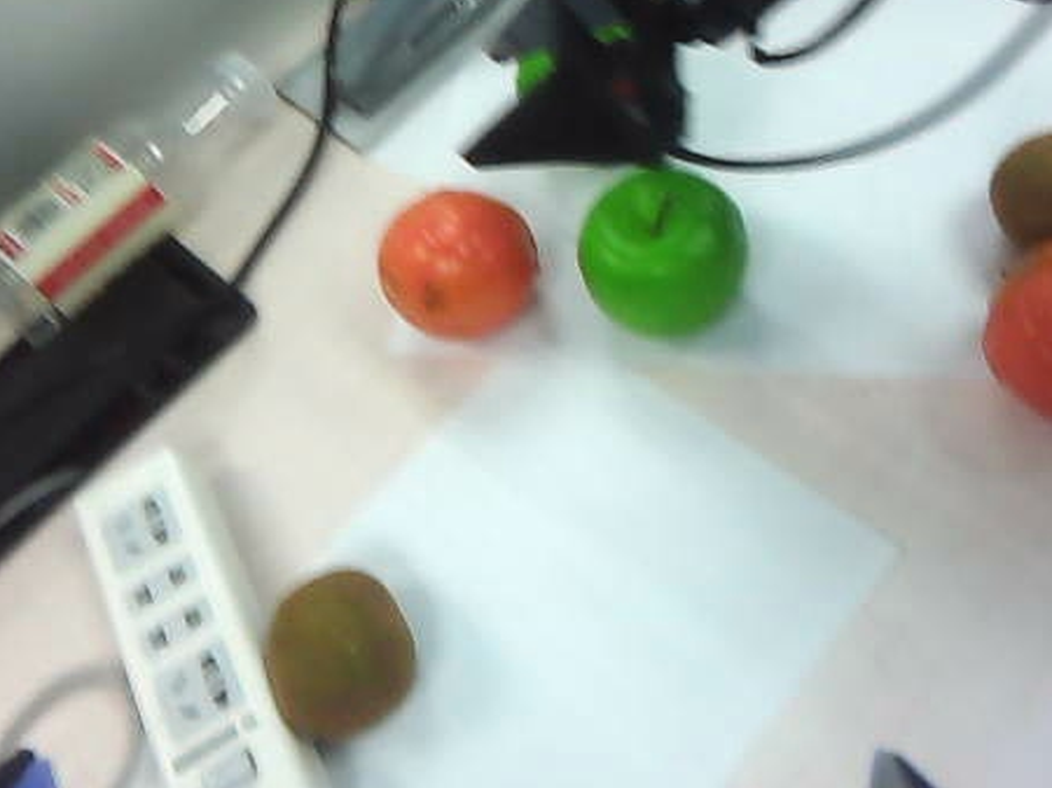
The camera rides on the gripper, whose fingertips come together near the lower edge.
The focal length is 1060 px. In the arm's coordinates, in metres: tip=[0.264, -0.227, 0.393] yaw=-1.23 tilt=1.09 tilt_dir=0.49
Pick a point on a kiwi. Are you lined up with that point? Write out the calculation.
Kiwi: pixel (342, 651)
Going straight down, the gripper lands: below the image
Offset right in the image ≈ -0.167 m
Offset up in the image ≈ 0.107 m
Image right, in the arm's axes = (cos(yaw), sin(yaw)) = (cos(-1.23), sin(-1.23)) = (0.334, -0.942)
Image up, in the arm's axes = (-sin(yaw), cos(yaw)) = (0.942, 0.334)
Move = offset right × image right + offset up × image up = -0.167 × (0.334, -0.942) + 0.107 × (0.942, 0.334) = (0.045, 0.193) m
Goal = tip + move = (0.264, -0.227) + (0.045, 0.193) = (0.309, -0.034) m
Distance to move = √(0.045² + 0.193²) = 0.198 m
Lined up (within 0.02 m)? 0.198 ≥ 0.02, so no
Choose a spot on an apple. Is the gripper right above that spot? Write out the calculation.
Apple: pixel (665, 251)
Going straight down, the gripper lands: below the image
Offset right in the image ≈ -0.025 m
Offset up in the image ≈ 0.272 m
Image right, in the arm's axes = (cos(yaw), sin(yaw)) = (cos(-1.23), sin(-1.23)) = (0.334, -0.942)
Image up, in the arm's axes = (-sin(yaw), cos(yaw)) = (0.942, 0.334)
Move = offset right × image right + offset up × image up = -0.025 × (0.334, -0.942) + 0.272 × (0.942, 0.334) = (0.248, 0.114) m
Goal = tip + move = (0.264, -0.227) + (0.248, 0.114) = (0.512, -0.113) m
Distance to move = √(0.248² + 0.114²) = 0.273 m
Lined up (within 0.02 m)? 0.273 ≥ 0.02, so no
